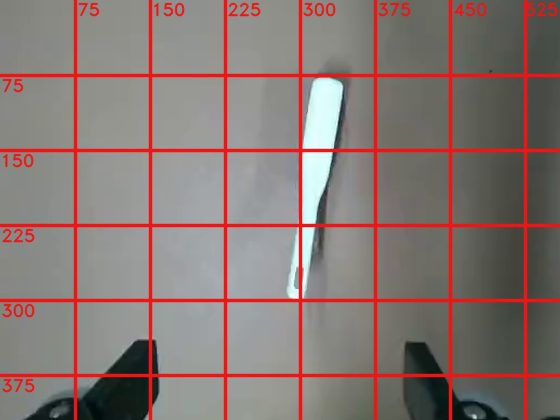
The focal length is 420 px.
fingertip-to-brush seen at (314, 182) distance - 39.2 cm.
